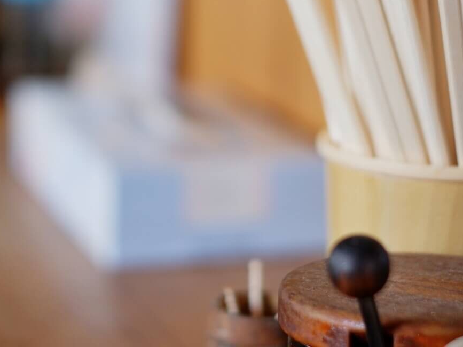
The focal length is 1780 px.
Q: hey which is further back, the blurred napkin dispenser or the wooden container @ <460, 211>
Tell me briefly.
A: The blurred napkin dispenser sits farther back.
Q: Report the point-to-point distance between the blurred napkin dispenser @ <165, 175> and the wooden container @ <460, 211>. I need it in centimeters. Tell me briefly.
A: I get 37.4 cm.
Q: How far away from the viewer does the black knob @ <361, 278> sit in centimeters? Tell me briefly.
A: About 51.4 cm from the camera.
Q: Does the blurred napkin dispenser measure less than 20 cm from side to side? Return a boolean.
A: True
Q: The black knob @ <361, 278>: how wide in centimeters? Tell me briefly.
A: 1.7 cm
